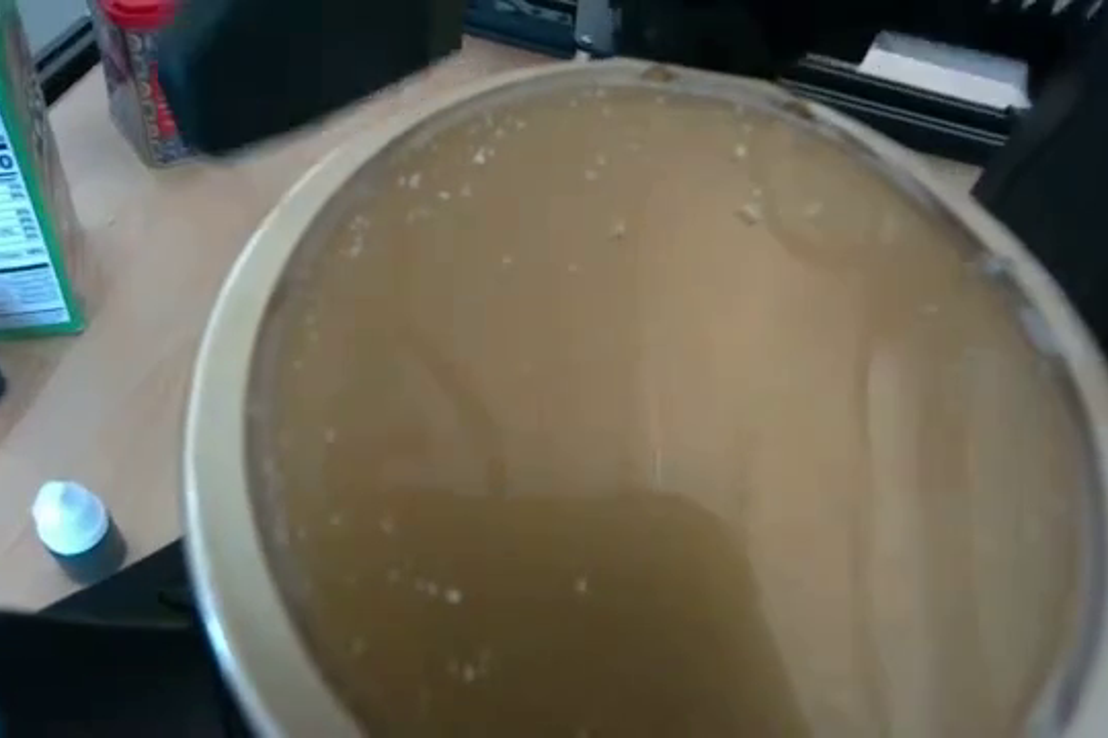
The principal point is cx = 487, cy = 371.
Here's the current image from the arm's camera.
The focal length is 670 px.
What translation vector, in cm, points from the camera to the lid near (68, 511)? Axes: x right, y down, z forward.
(-11.9, 4.2, 19.0)

